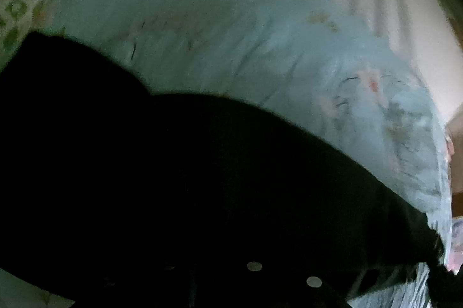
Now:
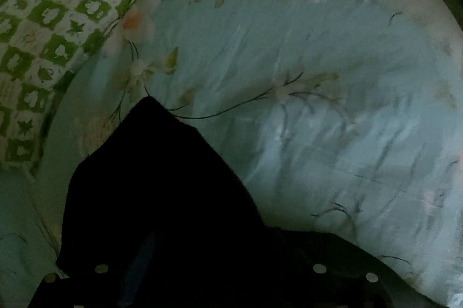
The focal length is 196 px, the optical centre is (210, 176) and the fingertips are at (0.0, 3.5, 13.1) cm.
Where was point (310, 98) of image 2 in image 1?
[158, 30]
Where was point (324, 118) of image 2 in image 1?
[170, 40]
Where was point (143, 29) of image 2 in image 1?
[47, 17]
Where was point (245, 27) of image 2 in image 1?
[116, 2]
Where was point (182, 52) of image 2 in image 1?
[68, 28]
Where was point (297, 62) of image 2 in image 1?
[152, 13]
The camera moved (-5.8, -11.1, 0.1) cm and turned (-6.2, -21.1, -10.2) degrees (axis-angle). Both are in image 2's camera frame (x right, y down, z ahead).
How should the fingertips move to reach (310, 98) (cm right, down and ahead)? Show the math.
In image 1: (158, 30)
Lens distortion: too large to triangulate
Depth by eye ≈ 15.4 cm
Right of the camera ≈ 9.2 cm
Down from the camera ≈ -7.2 cm
Offset = (right, down, depth) - fingertips = (9.2, -7.2, 15.4) - (0.0, 3.5, 13.1) = (9.2, -10.7, 2.3) cm
Between the fingers? no
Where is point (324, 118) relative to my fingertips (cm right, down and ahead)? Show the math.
In image 1: (170, 40)
Lens distortion: too large to triangulate
Depth by eye ≈ 15.3 cm
Right of the camera ≈ 10.4 cm
Down from the camera ≈ -5.3 cm
Offset = (right, down, depth) - fingertips = (10.4, -5.3, 15.3) - (0.0, 3.5, 13.1) = (10.4, -8.8, 2.2) cm
Between the fingers? no
